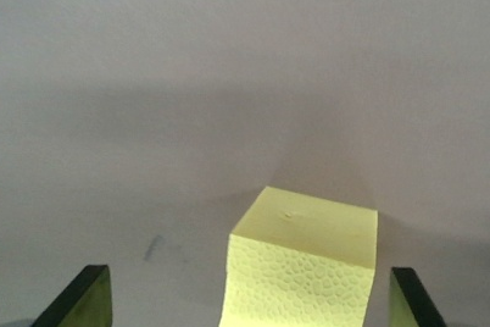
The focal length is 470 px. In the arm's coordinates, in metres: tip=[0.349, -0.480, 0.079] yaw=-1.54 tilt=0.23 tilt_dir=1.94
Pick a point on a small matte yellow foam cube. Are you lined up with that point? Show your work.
Small matte yellow foam cube: pixel (301, 256)
Spot straight below the gripper: (264, 265)
Error right in the picture: about 0.015 m
Error up in the picture: about 0.006 m
Picture right, in the arm's axes = (cos(yaw), sin(yaw)) = (cos(-1.54), sin(-1.54)) = (0.031, -1.000)
Picture up, in the arm's axes = (-sin(yaw), cos(yaw)) = (1.000, 0.031)
Move = error right * picture right + error up * picture up = 0.015 * (0.031, -1.000) + 0.006 * (1.000, 0.031) = (0.006, -0.015) m
Goal = tip + move = (0.349, -0.480) + (0.006, -0.015) = (0.355, -0.495) m
Length of the move = sqrt(0.006^2 + (-0.015)^2) = 0.016 m
Lined up (within 0.02 m)? 0.016 < 0.02, so yes
